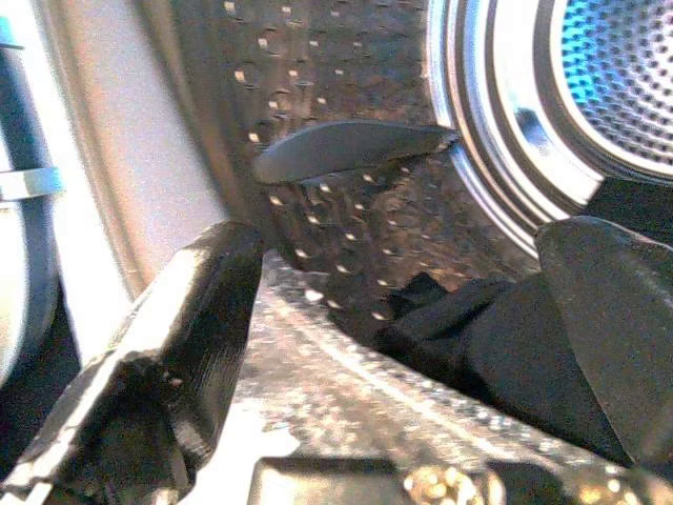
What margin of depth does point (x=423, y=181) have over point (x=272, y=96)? 16.3 cm
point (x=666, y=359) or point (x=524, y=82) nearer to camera Point (x=666, y=359)
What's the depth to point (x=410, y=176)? 51.0 cm
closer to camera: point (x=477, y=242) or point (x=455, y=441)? Point (x=455, y=441)
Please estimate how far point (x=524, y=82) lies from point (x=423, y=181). 18.1 cm
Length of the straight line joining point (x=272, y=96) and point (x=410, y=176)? 21.1 cm
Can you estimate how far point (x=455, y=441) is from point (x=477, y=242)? 42.1 cm
